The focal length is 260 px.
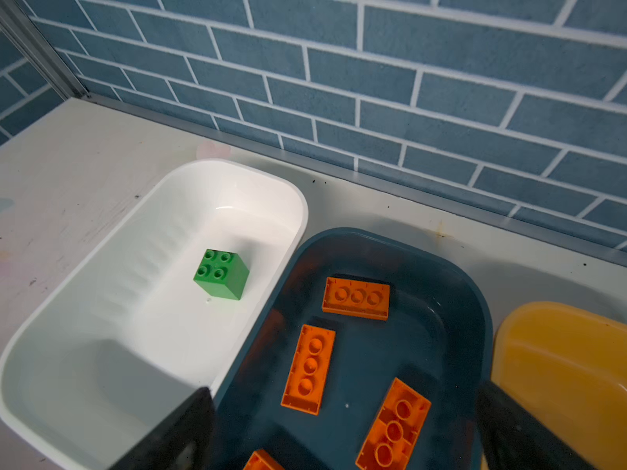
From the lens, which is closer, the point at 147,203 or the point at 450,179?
the point at 147,203

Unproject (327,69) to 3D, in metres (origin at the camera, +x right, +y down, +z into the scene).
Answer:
(0.018, -0.170, 0.297)

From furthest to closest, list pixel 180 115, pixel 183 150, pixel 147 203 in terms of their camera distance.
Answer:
pixel 180 115 → pixel 183 150 → pixel 147 203

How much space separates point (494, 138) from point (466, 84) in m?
0.063

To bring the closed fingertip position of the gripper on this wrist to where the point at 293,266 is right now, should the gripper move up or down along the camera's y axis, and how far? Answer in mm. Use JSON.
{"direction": "up", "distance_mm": 28}

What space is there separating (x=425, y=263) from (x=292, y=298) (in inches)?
4.79

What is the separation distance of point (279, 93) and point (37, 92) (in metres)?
0.468

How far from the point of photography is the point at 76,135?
0.466 metres

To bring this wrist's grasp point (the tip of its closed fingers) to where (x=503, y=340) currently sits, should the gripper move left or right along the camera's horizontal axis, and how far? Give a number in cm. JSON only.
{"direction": "right", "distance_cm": 12.9}

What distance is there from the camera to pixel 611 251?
0.922ft

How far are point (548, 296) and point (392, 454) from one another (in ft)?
0.715

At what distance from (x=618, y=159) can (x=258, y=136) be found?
0.438 meters

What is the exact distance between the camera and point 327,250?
25.1 centimetres

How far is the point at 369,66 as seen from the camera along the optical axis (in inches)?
10.77

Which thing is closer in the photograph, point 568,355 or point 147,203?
point 568,355

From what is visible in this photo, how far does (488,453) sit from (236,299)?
245mm

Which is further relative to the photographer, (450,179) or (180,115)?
(180,115)

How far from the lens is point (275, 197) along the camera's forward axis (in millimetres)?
300

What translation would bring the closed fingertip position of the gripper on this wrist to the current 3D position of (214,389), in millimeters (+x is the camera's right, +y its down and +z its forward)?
(-75, 44, 90)

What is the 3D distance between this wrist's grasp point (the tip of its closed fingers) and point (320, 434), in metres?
0.158

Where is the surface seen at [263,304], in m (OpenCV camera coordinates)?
(-0.037, 0.051, 0.209)

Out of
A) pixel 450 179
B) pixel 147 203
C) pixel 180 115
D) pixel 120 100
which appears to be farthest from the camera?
pixel 120 100

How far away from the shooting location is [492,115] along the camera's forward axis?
248mm

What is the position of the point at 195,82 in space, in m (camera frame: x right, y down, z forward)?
(-0.168, -0.206, 0.413)

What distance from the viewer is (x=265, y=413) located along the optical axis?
0.739ft

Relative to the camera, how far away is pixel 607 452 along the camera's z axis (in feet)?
0.587

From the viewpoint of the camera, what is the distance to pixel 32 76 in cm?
51.2
